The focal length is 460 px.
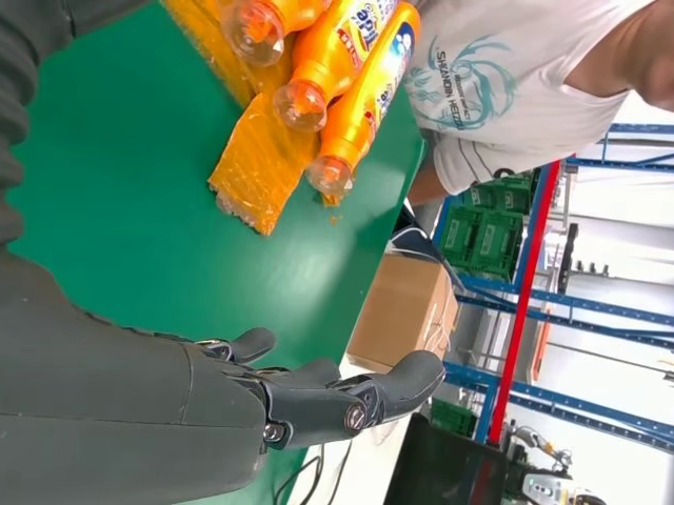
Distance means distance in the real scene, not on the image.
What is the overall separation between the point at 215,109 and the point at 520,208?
2605mm

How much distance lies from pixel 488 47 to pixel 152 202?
0.603 m

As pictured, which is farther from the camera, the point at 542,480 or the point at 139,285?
the point at 542,480

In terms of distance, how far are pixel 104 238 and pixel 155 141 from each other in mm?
97

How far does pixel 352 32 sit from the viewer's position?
0.513m

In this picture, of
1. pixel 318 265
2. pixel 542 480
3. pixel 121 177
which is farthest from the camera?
pixel 542 480

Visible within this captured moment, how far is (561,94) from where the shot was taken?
75.3 centimetres

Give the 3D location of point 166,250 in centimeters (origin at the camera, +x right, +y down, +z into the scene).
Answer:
(-16.3, -0.1, 43.2)

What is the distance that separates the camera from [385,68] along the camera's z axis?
0.605 m

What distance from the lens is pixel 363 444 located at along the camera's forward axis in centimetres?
98.2

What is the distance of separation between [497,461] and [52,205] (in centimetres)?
190.9

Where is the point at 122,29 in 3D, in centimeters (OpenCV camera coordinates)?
(-17.1, -17.8, 35.9)

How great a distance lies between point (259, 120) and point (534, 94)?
512mm

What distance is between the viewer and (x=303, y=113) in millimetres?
500

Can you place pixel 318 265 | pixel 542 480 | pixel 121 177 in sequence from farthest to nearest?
pixel 542 480 → pixel 318 265 → pixel 121 177

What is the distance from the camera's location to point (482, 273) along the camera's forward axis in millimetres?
2583

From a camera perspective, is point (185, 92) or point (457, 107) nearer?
point (185, 92)

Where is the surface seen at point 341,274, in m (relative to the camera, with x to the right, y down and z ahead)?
(0.007, 0.035, 0.739)

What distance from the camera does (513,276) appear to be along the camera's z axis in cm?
252.5

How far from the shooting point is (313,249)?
0.658m

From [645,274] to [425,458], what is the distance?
4.738 metres

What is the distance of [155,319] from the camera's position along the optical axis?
43.1 centimetres

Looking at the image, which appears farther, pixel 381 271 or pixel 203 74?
pixel 381 271
